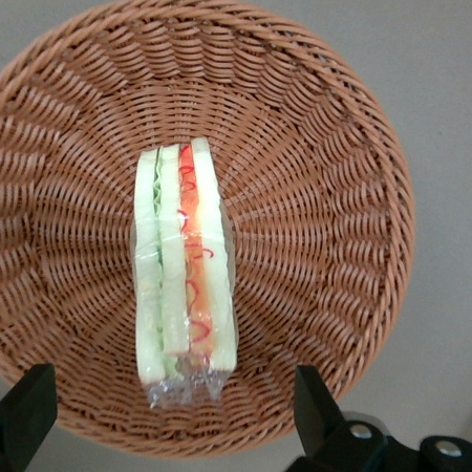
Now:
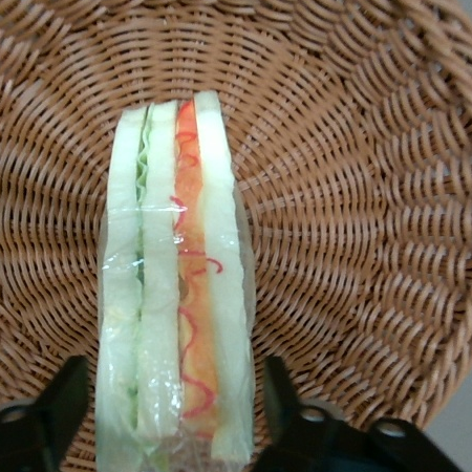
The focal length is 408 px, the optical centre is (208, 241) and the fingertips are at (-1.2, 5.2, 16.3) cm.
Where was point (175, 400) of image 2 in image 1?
[186, 331]
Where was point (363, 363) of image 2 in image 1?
[321, 332]
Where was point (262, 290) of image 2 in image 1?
[244, 279]
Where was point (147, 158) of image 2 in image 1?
[160, 185]
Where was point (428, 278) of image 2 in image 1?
[362, 265]
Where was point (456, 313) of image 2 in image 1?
[380, 287]
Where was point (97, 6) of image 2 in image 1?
[121, 80]
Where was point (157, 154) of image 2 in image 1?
[167, 182]
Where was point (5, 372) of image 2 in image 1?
[52, 347]
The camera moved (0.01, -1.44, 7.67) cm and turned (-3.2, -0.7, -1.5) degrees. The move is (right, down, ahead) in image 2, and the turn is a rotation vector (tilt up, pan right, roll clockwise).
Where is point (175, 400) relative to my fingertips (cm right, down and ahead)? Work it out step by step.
In image 1: (186, 331)
Lens distortion: small
With the camera's turn undone = (186, 331) rotated by (3.2, 0.7, 1.5) degrees = (189, 307)
Parallax in y = 307 - 400 = -93 px
Pixels from centre = 307 - 241 = 66 px
Depth = (focal length * move down - pixels from centre * move ahead) / parallax = (408 * (-1.44) - 66 * 7.67) / (-93) = (-587.52 - 506.22) / (-93) = -1093.74 / (-93) = 11.8 cm
Right of the camera = (x - centre x) * depth / focal length = (175 - 208) * 11.8 / 408 = -1.0 cm
Down from the camera = (y - centre y) * depth / focal length = (400 - 241) * 11.8 / 408 = 4.6 cm
Offset = (right, down, depth) - fingertips = (-1.0, 4.6, 11.8) - (-1.2, 5.2, 16.3) = (0.2, -0.6, -4.5) cm
Would the fingertips close on that exact spot? maybe
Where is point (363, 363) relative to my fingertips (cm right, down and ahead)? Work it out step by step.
In image 1: (321, 332)
Lens distortion: small
With the camera's turn undone = (321, 332) rotated by (3.2, 0.7, 1.5) degrees = (323, 312)
Parallax in y = 312 - 363 = -51 px
Pixels from centre = 312 - 241 = 71 px
Depth = (focal length * move down - pixels from centre * move ahead) / parallax = (408 * (-1.44) - 71 * 7.67) / (-51) = (-587.52 - 544.57) / (-51) = -1132.09 / (-51) = 22.2 cm
Right of the camera = (x - centre x) * depth / focal length = (363 - 208) * 22.2 / 408 = 8.4 cm
Down from the camera = (y - centre y) * depth / focal length = (363 - 241) * 22.2 / 408 = 6.6 cm
Offset = (right, down, depth) - fingertips = (8.4, 6.6, 22.2) - (-1.2, 5.2, 16.3) = (9.6, 1.4, 5.9) cm
Would the fingertips close on that exact spot? no
